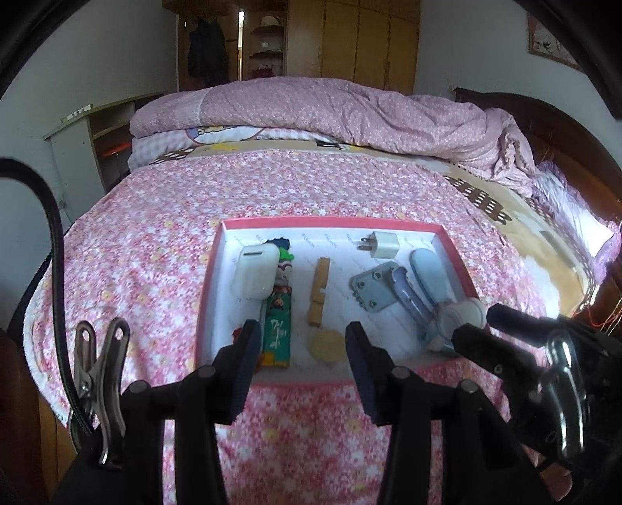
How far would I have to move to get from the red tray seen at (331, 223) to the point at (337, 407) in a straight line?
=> 7.6 inches.
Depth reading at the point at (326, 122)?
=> 25.8 inches.
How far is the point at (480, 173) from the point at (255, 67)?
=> 114.2 inches.
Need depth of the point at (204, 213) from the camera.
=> 12.3 inches.
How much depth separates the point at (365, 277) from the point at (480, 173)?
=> 17.6 inches.
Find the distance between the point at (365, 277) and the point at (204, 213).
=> 9.2 inches.
